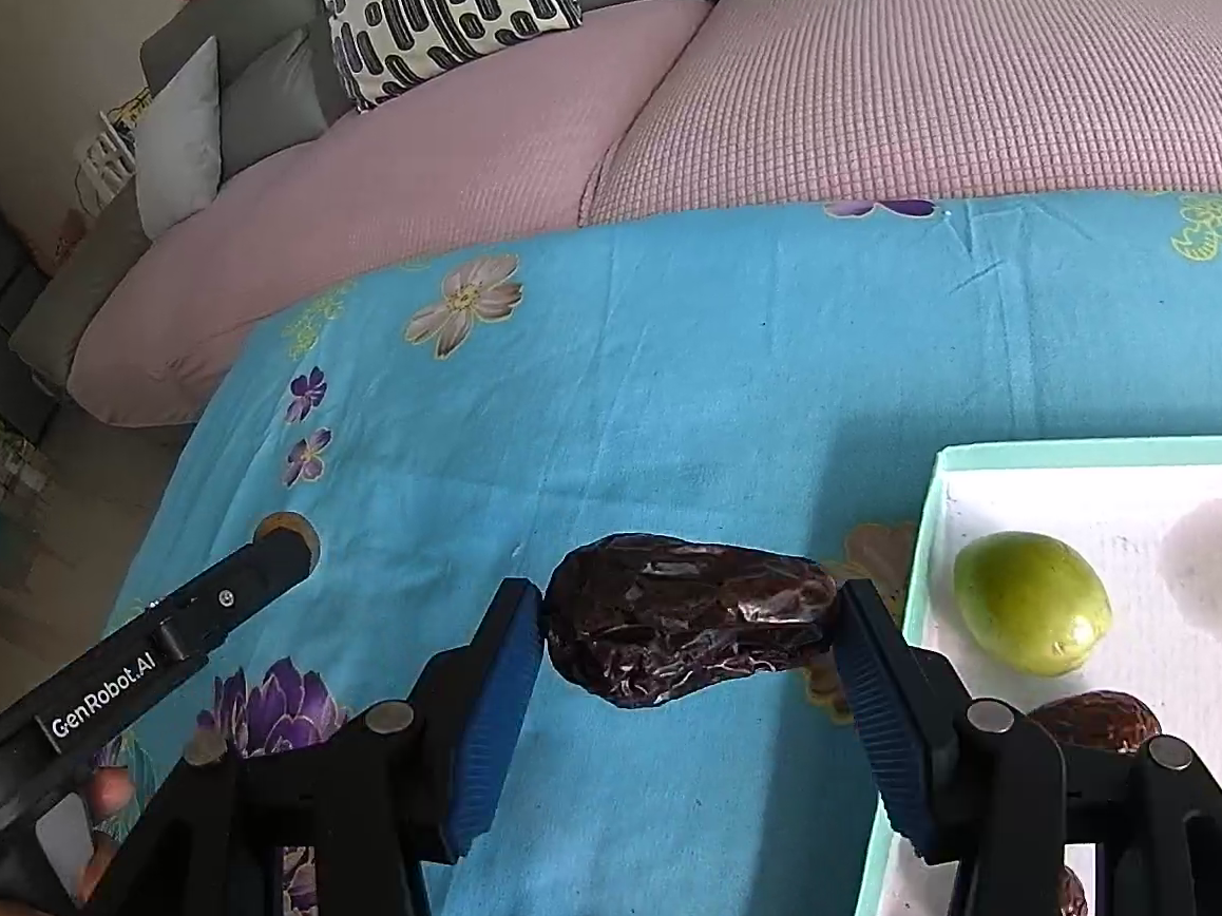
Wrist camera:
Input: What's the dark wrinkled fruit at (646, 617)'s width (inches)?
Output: The width of the dark wrinkled fruit at (646, 617) is 1.1 in.
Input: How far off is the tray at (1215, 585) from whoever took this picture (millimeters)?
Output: The estimated depth of the tray at (1215, 585) from the camera is 154 mm.
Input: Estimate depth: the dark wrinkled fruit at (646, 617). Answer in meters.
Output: Looking through the camera, the dark wrinkled fruit at (646, 617) is about 0.103 m away.
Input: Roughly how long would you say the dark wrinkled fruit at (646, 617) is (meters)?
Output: The length of the dark wrinkled fruit at (646, 617) is about 0.050 m.
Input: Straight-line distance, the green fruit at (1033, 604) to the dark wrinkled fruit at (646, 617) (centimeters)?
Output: The 3D distance between the green fruit at (1033, 604) and the dark wrinkled fruit at (646, 617) comes to 11.2 cm.
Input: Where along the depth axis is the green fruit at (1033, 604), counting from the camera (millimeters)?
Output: The distance from the camera to the green fruit at (1033, 604) is 151 mm.
